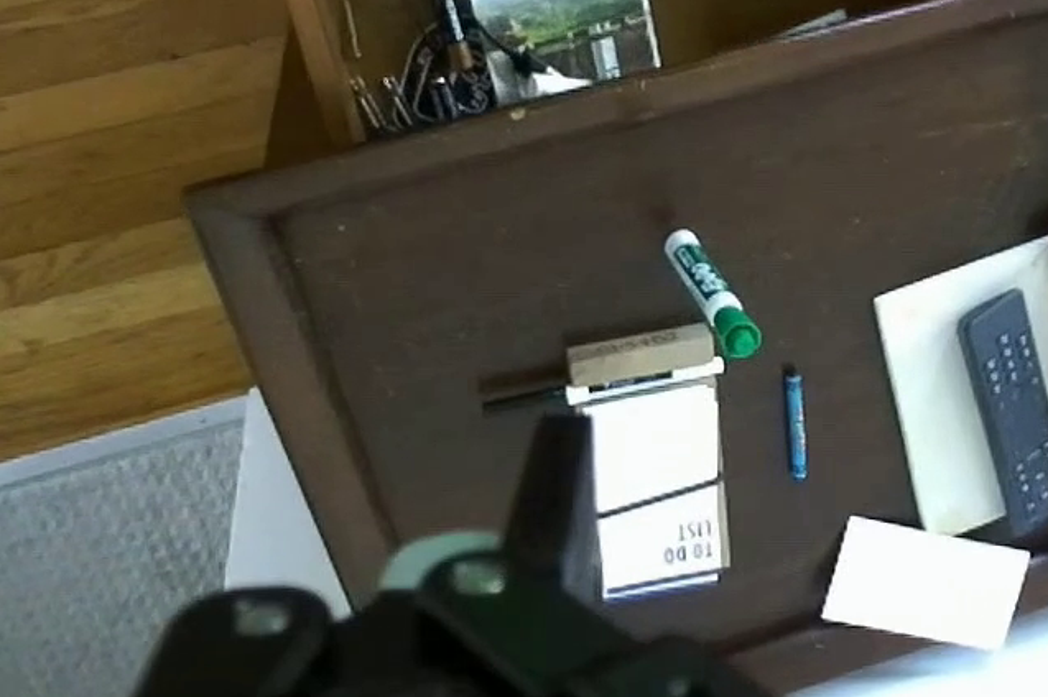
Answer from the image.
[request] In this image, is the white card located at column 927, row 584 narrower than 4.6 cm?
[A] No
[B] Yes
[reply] A
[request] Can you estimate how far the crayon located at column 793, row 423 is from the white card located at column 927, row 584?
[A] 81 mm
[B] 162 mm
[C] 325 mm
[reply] B
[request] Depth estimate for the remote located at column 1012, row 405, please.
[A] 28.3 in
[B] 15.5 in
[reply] A
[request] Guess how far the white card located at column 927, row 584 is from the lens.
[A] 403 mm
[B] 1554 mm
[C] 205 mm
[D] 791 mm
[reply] D
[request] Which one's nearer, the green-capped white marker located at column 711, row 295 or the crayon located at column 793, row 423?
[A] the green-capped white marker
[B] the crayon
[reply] A
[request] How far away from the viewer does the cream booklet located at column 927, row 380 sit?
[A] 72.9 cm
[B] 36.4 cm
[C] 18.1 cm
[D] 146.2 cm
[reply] A
